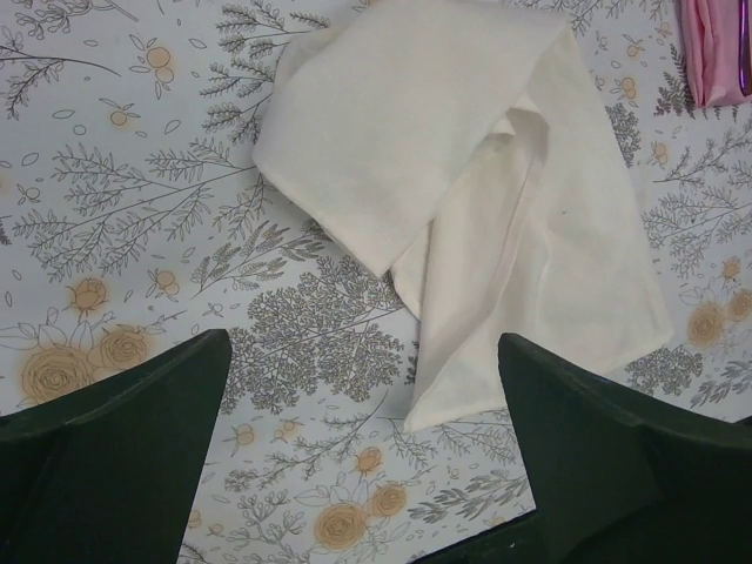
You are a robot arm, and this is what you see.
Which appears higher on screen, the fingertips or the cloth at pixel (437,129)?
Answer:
the cloth at pixel (437,129)
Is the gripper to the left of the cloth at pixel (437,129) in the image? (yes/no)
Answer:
yes
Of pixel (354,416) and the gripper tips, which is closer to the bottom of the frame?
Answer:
pixel (354,416)
